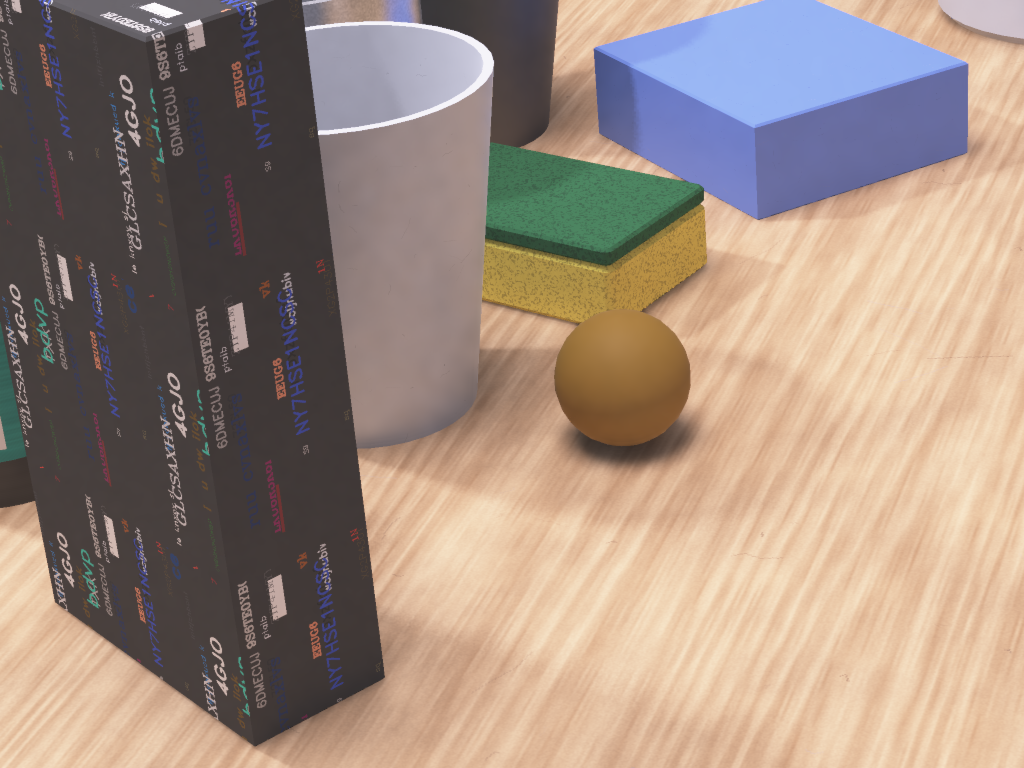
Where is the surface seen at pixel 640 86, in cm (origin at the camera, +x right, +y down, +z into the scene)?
(4.7, -10.9, 89.8)

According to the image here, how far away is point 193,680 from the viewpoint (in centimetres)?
61.4

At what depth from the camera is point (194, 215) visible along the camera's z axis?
1.767ft

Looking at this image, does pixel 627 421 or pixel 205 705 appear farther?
pixel 627 421

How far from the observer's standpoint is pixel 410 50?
74.6 cm

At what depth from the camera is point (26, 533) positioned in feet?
2.304

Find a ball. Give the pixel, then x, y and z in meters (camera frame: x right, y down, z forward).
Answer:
(622, 377), at (0.031, -0.002, 0.696)

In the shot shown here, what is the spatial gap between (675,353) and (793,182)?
0.172m

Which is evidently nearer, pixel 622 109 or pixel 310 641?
pixel 310 641

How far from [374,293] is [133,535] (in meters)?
0.123

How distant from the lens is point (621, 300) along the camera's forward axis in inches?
30.87

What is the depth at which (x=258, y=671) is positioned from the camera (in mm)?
593

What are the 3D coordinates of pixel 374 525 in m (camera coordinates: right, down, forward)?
(-0.039, 0.040, 0.691)

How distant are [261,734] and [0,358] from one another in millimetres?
158

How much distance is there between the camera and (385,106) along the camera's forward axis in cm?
75.6

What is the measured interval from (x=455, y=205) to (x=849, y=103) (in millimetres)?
209

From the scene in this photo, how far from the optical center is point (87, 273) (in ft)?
1.895

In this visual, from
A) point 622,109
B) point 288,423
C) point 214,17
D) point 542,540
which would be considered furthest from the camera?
point 622,109

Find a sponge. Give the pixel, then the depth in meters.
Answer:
[585,235], 0.783 meters
